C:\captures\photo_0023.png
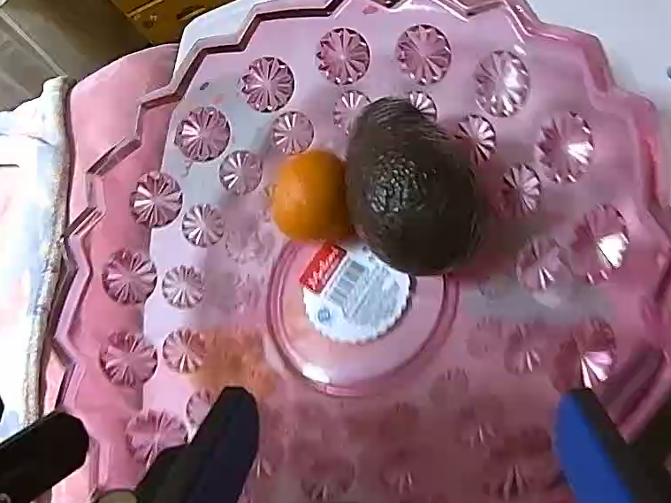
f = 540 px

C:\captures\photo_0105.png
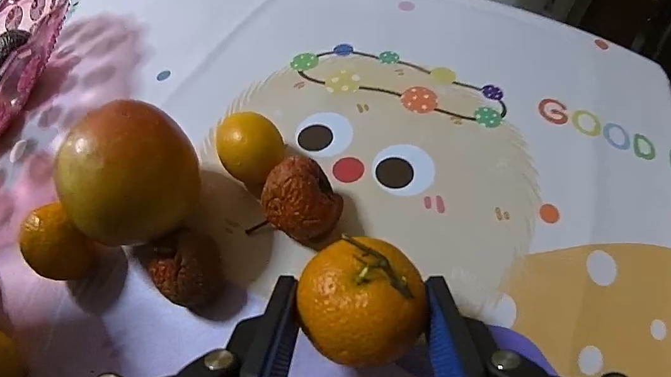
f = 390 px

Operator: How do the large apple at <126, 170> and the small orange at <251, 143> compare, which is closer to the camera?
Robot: the large apple
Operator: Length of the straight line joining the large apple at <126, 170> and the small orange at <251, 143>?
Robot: 0.057 m
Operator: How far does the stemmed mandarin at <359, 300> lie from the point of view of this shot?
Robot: 0.099 m
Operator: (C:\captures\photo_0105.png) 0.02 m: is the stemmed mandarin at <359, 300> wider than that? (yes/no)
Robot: yes
